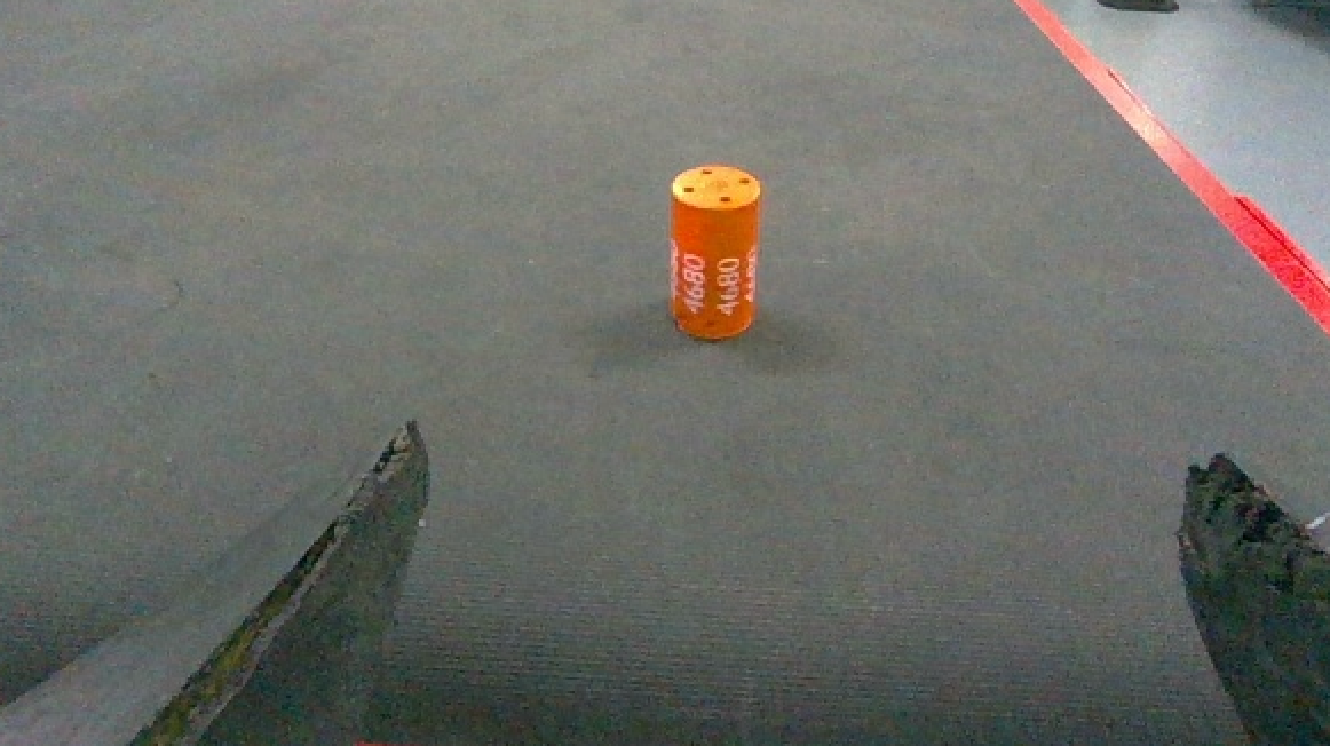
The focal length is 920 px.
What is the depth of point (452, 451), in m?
0.415
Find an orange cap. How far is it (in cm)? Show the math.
Pixel: (715, 197)
Edges: (716, 165), (716, 337)
Span in the image = 337 − 165 = 172 px
Actual span ≈ 9.1 cm
Distance from the camera = focal length × actual span ÷ span in the image = 920 × 9.1 ÷ 172 = 48.7 cm
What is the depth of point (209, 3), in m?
1.029
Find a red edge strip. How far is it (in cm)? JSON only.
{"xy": [1289, 264], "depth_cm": 57.6}
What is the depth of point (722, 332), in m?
0.488
